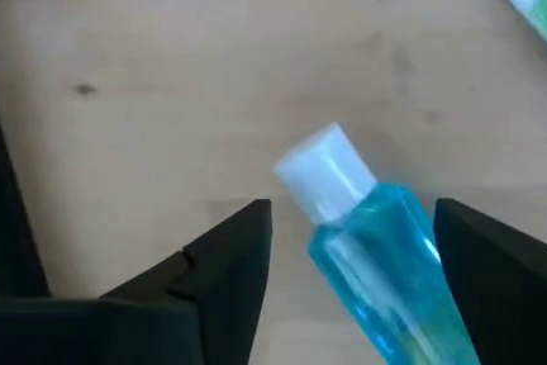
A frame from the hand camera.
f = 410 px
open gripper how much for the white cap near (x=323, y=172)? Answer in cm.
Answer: 2.5 centimeters
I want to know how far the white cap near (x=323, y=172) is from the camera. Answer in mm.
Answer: 126 millimeters
